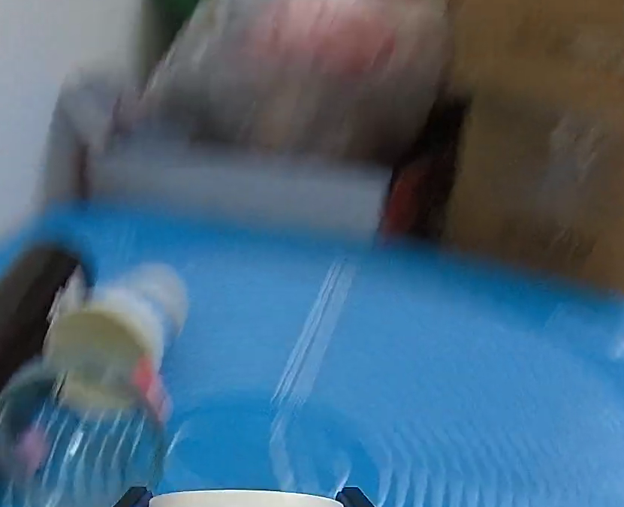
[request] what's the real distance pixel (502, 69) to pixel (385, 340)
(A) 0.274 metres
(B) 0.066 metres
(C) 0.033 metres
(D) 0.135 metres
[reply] (A) 0.274 metres
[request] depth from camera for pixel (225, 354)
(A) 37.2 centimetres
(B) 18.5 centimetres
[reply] (A) 37.2 centimetres
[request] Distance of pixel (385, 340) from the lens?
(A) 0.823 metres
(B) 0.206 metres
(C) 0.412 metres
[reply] (C) 0.412 metres
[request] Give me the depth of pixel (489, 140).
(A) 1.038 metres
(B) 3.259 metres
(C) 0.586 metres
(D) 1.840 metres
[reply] (C) 0.586 metres
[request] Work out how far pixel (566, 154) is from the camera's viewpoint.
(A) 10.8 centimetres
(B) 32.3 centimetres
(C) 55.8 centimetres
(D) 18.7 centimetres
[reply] (C) 55.8 centimetres
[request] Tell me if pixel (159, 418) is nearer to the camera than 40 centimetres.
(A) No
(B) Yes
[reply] (B) Yes
